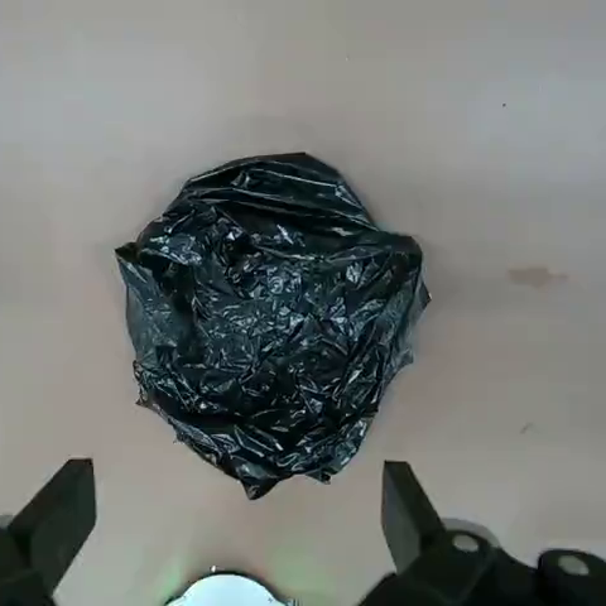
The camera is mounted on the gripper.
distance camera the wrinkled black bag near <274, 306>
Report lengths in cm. 56.9
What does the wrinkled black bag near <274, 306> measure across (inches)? 12.7
